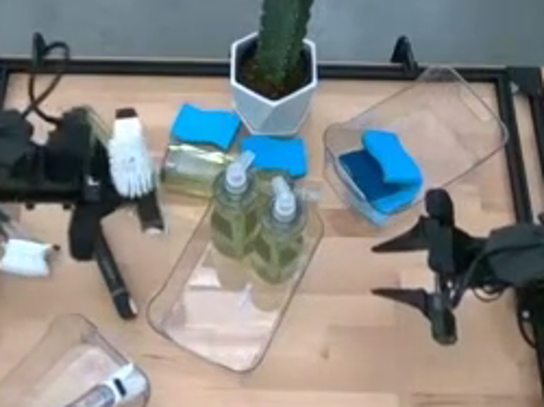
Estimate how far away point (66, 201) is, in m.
0.78
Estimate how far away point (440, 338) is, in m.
0.79
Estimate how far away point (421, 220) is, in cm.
84.8
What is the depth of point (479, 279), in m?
0.80
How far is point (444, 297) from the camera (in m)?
0.82
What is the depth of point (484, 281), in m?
0.80
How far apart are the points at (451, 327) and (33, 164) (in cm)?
50.3
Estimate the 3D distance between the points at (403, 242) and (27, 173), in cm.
45.9
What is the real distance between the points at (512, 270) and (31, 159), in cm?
52.3
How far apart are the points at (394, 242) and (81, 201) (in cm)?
38.8
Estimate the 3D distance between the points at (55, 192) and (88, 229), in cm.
7.1
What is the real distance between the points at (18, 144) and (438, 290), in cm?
50.8
